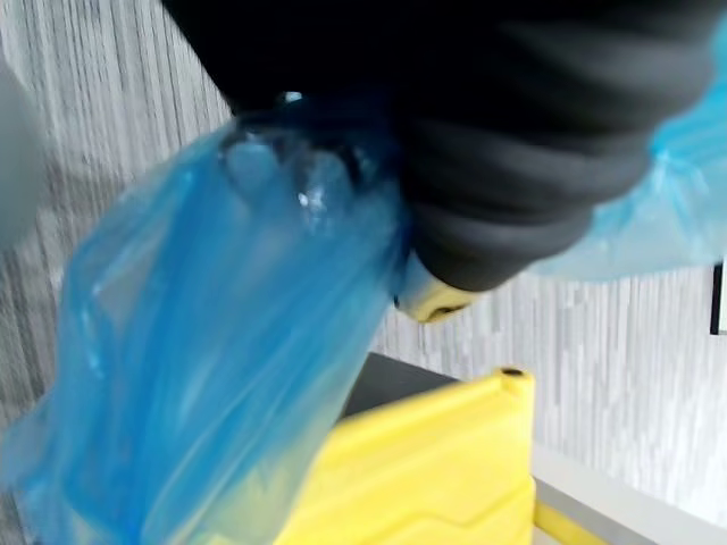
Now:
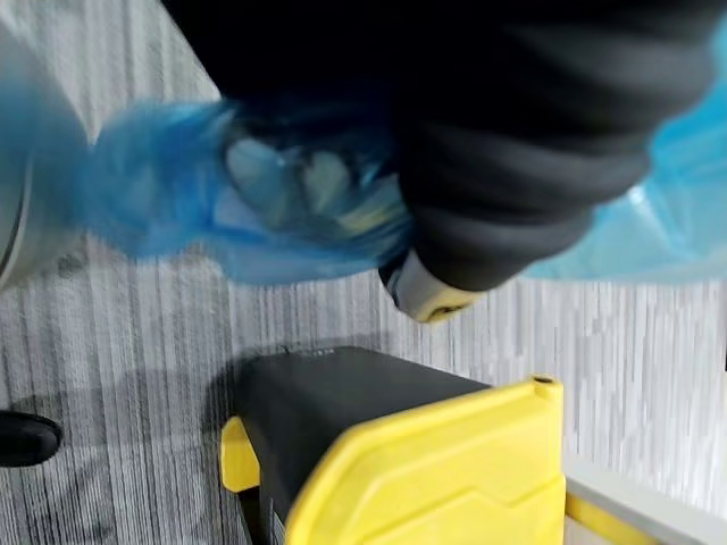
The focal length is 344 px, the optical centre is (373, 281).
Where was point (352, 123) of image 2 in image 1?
on the gripper
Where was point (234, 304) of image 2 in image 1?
hidden
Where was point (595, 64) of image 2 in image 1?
on the gripper
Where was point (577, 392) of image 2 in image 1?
[559, 364]
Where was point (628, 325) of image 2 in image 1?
[612, 293]
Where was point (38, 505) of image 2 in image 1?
out of view
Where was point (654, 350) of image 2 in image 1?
[638, 316]
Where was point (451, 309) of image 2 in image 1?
on the gripper
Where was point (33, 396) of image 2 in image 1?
out of view
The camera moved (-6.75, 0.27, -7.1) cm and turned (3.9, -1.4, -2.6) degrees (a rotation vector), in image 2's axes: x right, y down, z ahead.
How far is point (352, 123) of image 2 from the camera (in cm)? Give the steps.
Same point in image 1: it moves with the camera, so can't triangulate
Depth ~ 7.4 cm
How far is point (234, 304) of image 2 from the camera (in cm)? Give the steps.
Same point in image 1: hidden, so can't triangulate
Depth ~ 56.9 cm
